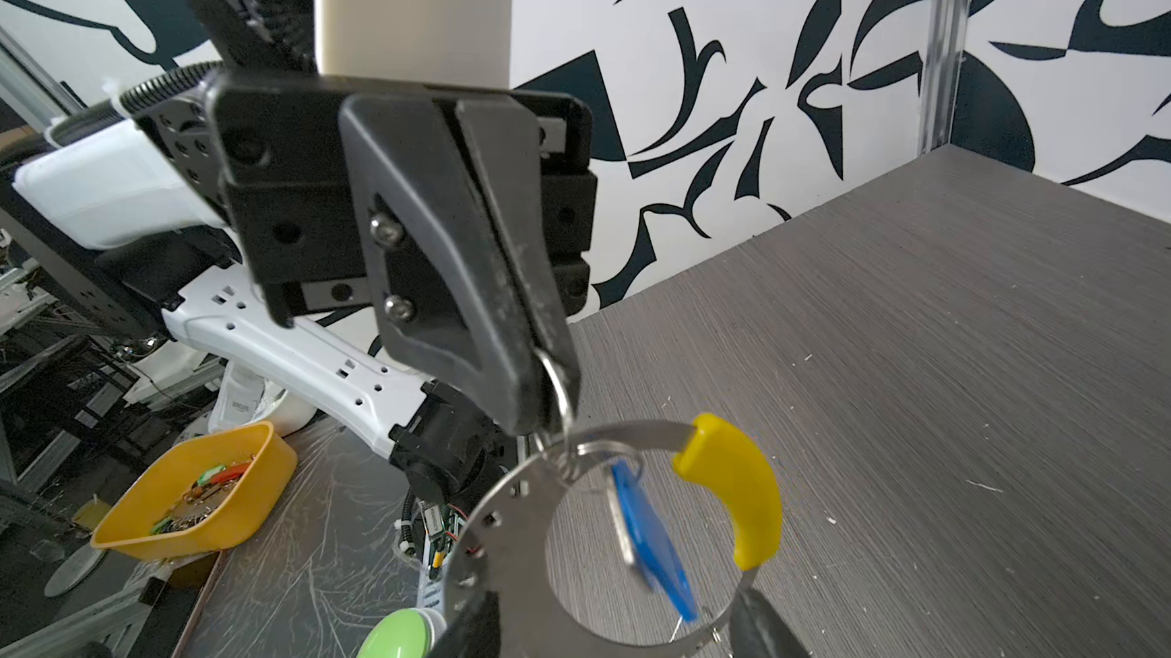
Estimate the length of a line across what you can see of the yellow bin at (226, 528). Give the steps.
Real size ~ 26.1 cm
Edge pixels: (100, 522), (292, 472)
Size in the image = sqrt((292 - 100)**2 + (522 - 472)**2) = 198 px
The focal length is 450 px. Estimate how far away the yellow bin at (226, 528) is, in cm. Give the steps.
Distance = focal length * real size / size in the image = 450 * 26.1 / 198 = 59.3 cm
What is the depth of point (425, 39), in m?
0.120
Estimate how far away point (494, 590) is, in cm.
9.6
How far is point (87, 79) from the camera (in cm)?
47.1
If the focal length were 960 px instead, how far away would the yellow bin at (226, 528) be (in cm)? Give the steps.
Distance = focal length * real size / size in the image = 960 * 26.1 / 198 = 126.5 cm
